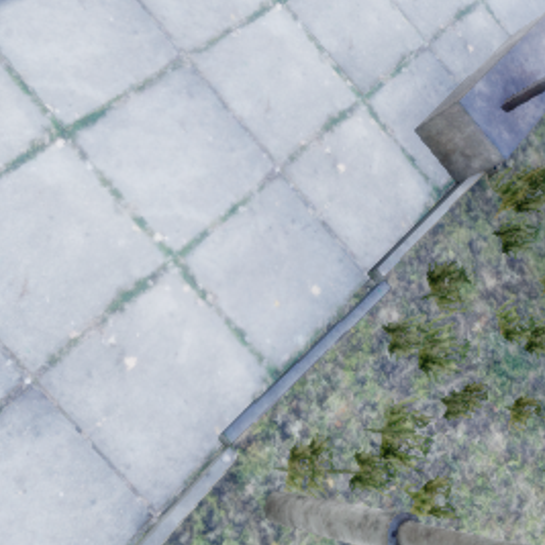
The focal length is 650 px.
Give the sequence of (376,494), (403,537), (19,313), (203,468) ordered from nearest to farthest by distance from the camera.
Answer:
(403,537) < (19,313) < (203,468) < (376,494)

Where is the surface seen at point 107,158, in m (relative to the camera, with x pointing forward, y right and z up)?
(4.08, -0.99, 0.73)

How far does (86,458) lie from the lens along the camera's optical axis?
3.73m

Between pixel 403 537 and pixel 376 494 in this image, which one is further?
pixel 376 494

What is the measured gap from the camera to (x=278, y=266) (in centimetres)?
441

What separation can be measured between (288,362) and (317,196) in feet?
3.82

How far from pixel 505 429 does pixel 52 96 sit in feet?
12.8

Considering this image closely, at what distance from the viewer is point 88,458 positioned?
373 centimetres

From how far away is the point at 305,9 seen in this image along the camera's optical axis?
4910 mm

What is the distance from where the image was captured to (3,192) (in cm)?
381

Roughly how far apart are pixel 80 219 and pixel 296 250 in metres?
1.40

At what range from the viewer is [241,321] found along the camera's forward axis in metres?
4.24

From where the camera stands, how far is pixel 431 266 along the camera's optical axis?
493 cm

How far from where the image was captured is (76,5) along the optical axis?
13.5 feet

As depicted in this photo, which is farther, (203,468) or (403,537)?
(203,468)

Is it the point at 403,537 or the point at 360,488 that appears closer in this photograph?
the point at 403,537

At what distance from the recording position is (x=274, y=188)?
14.8ft

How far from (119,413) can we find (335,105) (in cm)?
261

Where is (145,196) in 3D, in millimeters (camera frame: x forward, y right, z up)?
(4134, -764, 494)

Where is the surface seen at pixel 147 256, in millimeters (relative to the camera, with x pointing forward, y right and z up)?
(4076, -728, 128)

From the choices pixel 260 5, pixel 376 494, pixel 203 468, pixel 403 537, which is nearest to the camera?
pixel 403 537

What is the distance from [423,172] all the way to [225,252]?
72.0 inches

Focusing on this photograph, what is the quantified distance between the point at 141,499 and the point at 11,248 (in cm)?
153
